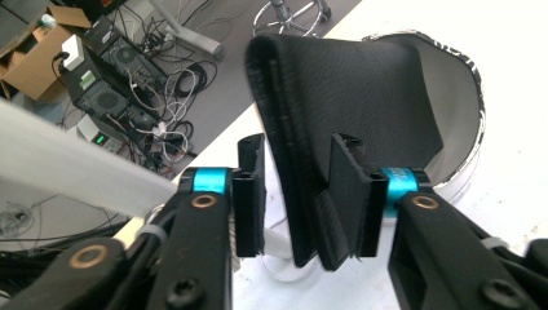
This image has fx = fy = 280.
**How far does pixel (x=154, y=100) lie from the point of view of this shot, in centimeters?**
144.3 centimeters

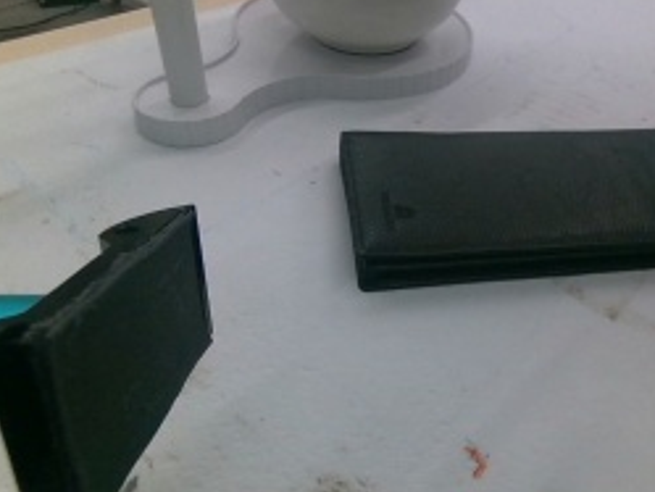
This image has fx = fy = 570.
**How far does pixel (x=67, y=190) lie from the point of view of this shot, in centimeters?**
28.9 centimeters

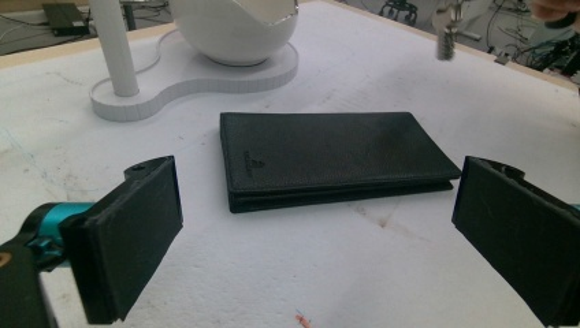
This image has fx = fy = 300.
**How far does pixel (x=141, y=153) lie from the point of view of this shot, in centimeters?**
23.0 centimeters

